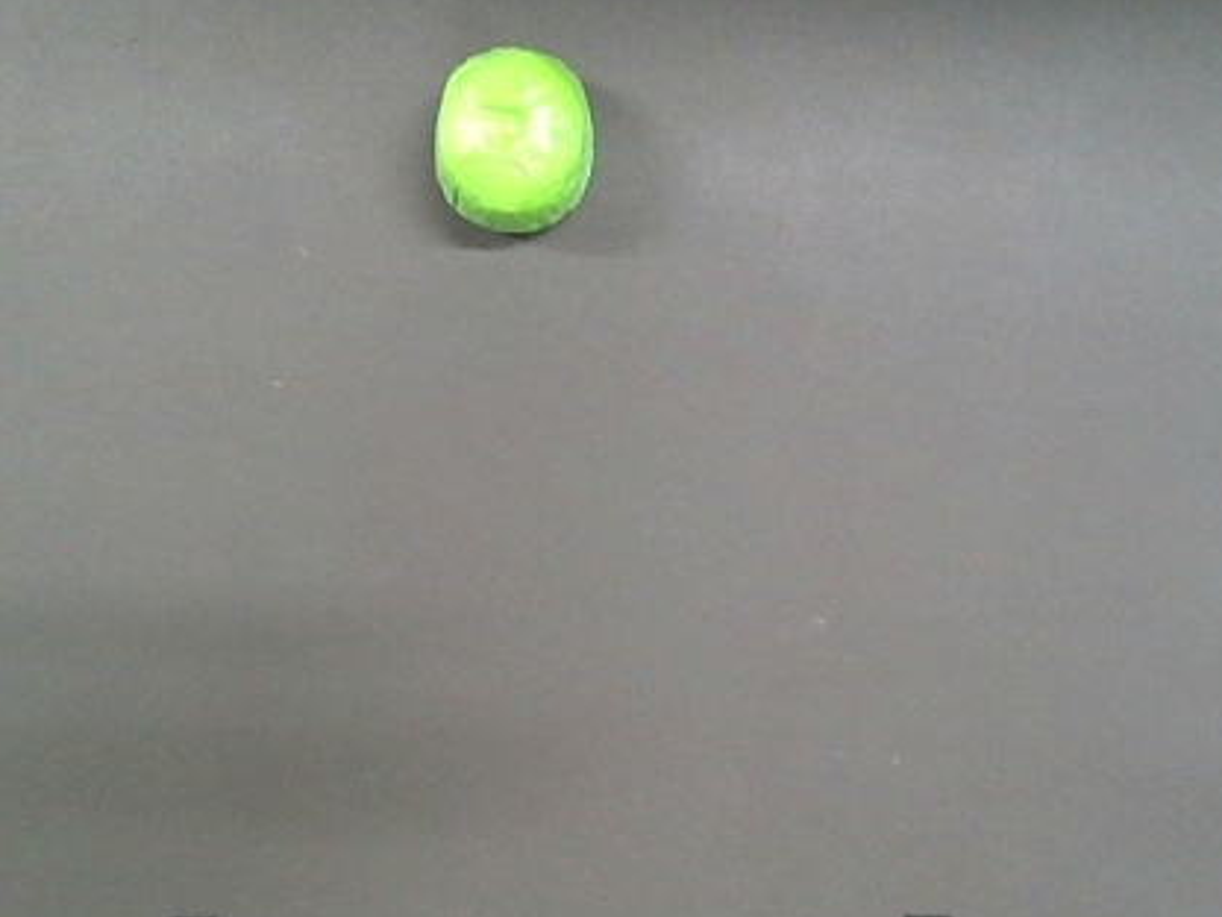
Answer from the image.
### narrower than 9 centimetres, the apple at column 515, row 139?
A) Yes
B) No
A

### Quick one: depth of the apple at column 515, row 139?
A) 12 centimetres
B) 90 centimetres
C) 46 centimetres
D) 24 centimetres
C

